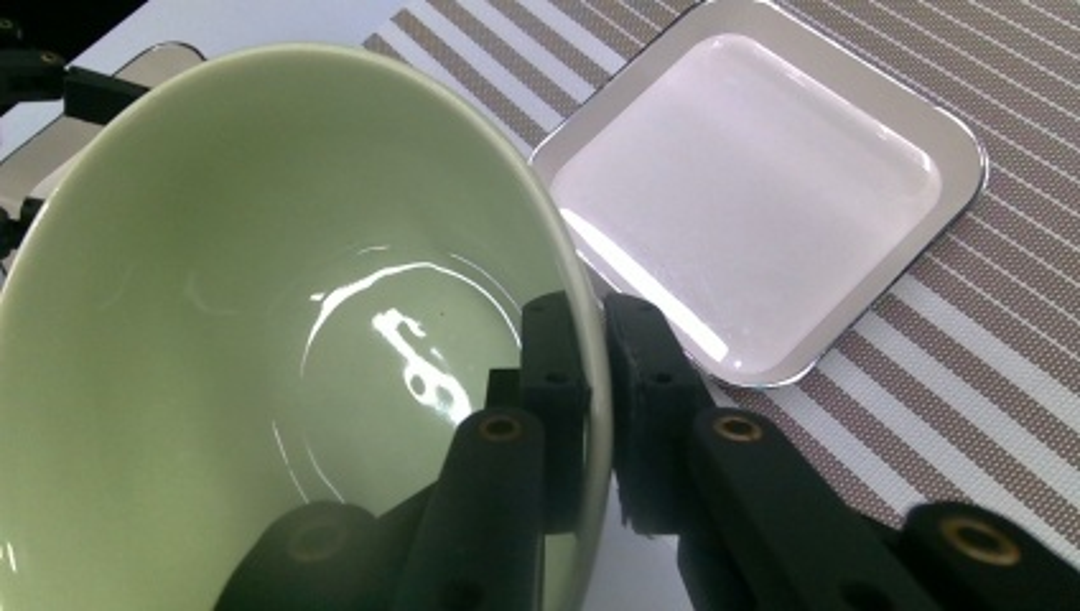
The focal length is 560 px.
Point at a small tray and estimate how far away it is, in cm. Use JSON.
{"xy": [755, 171], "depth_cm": 25.5}
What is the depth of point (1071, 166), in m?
0.23
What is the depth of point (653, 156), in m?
0.27
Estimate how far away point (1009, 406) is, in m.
0.21
